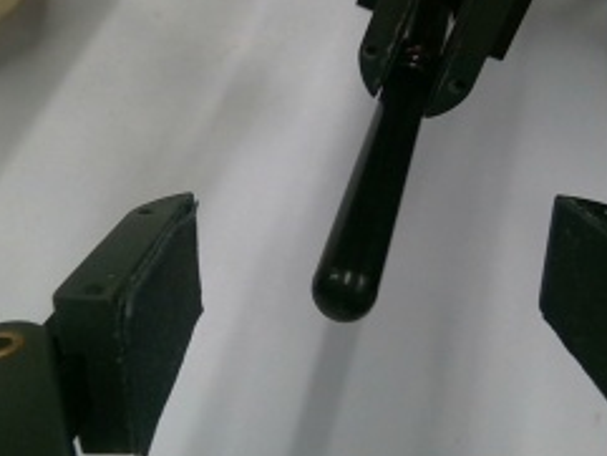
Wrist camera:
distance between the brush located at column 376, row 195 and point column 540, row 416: 0.159 metres.
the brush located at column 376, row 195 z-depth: 0.106 metres.
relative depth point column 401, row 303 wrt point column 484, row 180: -0.036 metres.
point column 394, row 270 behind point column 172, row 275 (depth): 0.133 metres.
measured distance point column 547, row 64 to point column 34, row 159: 0.259 metres.
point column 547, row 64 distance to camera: 0.295 metres.
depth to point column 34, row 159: 0.198 metres.
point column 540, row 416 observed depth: 0.216 metres.
